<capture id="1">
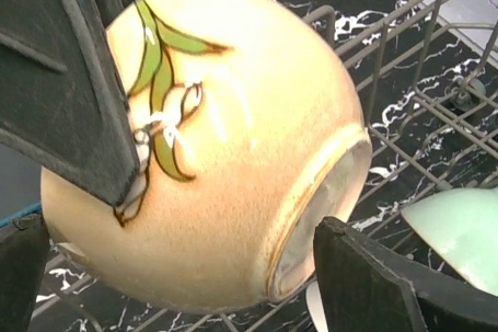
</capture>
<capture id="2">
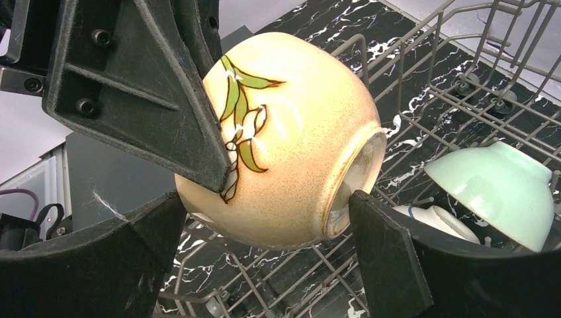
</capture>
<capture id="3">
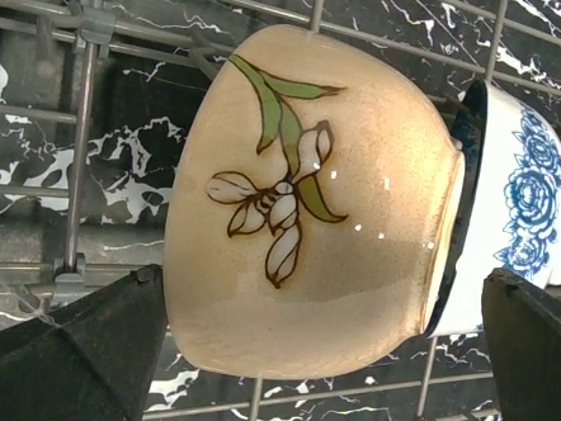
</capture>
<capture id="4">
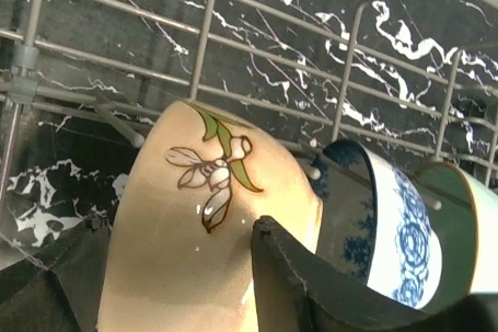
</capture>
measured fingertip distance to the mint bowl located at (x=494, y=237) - 195 millimeters.
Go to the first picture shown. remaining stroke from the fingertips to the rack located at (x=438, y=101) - 263 millimeters.
